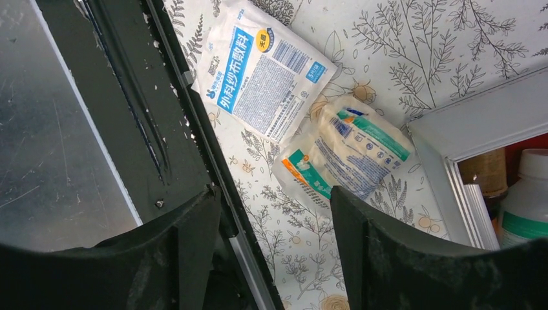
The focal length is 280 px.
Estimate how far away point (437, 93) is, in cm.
23.1
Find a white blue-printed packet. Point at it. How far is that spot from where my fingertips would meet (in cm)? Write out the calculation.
Where the fingertips would meet: pixel (275, 192), depth ≈ 14.9 cm
White blue-printed packet: pixel (263, 72), depth ≈ 24.2 cm
Ahead = object depth - fingertip depth = 24.2 - 14.9 = 9.3 cm
Right of the fingertips ≈ -1.1 cm
Down from the fingertips ≈ -9.2 cm
Total distance = √(ahead² + right² + down²) = √(9.3² + (-1.1)² + (-9.2)²) = 13.1 cm
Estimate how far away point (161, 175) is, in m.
0.324
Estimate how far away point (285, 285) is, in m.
0.327
